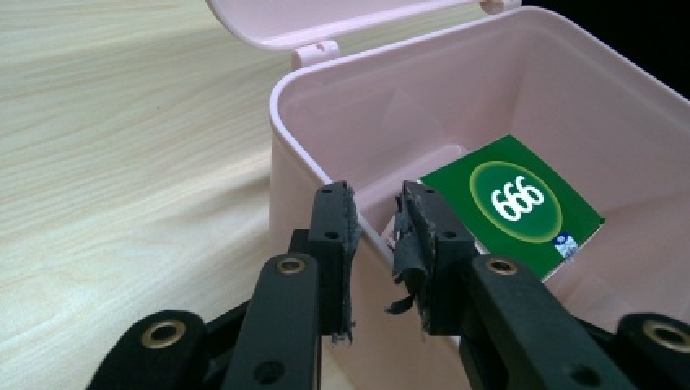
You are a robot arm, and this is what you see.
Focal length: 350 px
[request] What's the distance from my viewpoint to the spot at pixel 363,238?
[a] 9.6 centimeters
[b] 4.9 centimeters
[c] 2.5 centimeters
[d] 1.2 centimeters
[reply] a
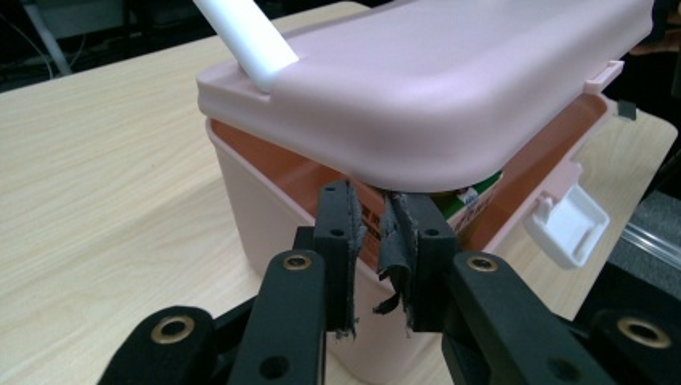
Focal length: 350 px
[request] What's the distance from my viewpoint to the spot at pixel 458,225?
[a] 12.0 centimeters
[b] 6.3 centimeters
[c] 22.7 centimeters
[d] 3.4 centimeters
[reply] c
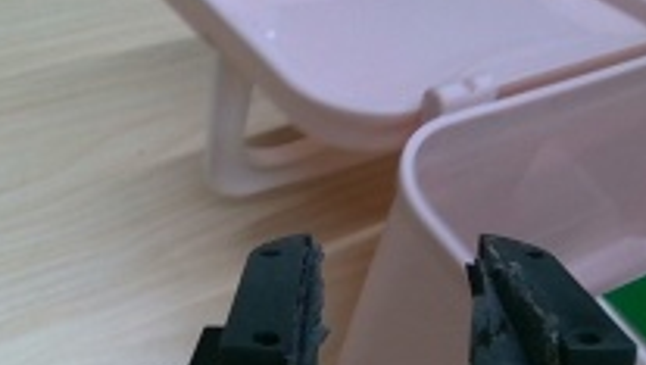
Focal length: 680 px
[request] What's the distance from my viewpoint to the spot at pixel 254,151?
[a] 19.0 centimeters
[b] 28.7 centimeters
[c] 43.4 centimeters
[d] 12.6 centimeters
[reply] b
